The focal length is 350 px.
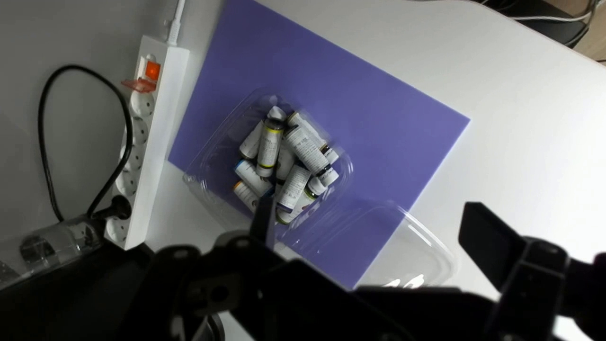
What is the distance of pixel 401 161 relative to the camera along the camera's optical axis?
407 millimetres

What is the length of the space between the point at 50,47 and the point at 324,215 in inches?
20.18

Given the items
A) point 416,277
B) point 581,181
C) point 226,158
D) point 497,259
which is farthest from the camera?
point 226,158

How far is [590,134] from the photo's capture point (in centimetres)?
34.1

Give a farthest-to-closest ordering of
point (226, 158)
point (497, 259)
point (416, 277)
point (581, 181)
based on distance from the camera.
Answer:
point (226, 158), point (416, 277), point (581, 181), point (497, 259)

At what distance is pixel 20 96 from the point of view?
60.9cm

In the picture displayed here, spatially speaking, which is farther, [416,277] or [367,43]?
[416,277]

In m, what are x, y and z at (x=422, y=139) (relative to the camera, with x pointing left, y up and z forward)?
(-0.133, 0.038, 0.394)

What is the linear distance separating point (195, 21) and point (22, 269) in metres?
0.413

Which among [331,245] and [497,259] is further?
[331,245]

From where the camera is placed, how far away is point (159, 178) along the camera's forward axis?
1.789ft

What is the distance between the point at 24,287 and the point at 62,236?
0.301ft

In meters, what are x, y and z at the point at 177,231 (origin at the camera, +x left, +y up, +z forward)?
(0.206, -0.095, 0.560)

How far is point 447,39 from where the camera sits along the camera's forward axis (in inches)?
14.31

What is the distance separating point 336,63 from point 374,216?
19.1 cm

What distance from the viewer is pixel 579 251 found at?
368 millimetres

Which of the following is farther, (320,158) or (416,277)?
(416,277)

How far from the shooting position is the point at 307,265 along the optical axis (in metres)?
0.096

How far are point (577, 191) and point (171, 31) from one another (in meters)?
0.508

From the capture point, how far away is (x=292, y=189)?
0.422 m

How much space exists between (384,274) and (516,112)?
245 mm

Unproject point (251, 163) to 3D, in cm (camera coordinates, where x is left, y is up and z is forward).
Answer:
(7.1, 1.2, 46.1)

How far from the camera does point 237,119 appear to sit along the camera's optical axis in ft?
1.538
